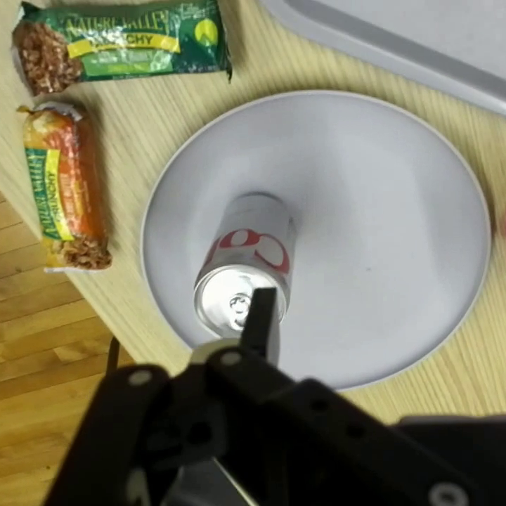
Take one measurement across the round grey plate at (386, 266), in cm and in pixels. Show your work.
Physical size ≈ 26.0 cm
Edges: (154, 186), (482, 281)
Size in pixels = sqrt((482 - 154)^2 + (281 - 186)^2) = 341 px
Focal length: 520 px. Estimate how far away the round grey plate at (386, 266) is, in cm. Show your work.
Depth = focal length * physical size / size in pixels = 520 * 26.0 / 341 = 39.6 cm
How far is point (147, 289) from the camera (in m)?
0.403
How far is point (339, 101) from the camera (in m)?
0.342
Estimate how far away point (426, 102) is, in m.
0.348
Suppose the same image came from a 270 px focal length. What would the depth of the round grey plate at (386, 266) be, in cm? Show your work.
Depth = focal length * physical size / size in pixels = 270 * 26.0 / 341 = 20.6 cm
